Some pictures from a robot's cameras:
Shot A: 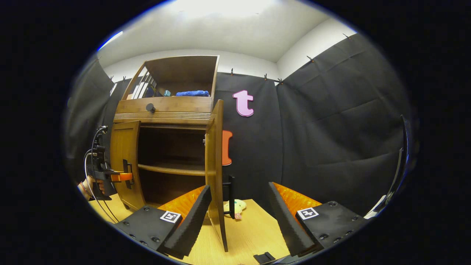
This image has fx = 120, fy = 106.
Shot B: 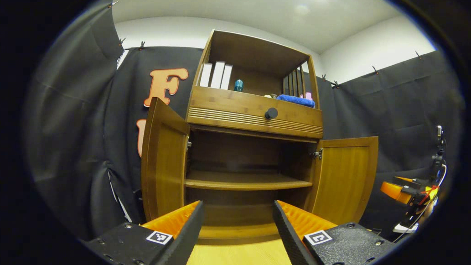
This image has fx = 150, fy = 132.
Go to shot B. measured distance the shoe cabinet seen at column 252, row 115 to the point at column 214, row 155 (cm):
43
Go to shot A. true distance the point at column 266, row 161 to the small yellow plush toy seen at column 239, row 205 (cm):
51
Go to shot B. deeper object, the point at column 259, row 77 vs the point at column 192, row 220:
point at column 259, row 77
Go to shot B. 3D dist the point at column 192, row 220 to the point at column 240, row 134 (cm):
42
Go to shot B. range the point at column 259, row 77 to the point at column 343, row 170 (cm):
86
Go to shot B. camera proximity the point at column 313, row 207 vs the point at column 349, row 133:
point at column 313, row 207
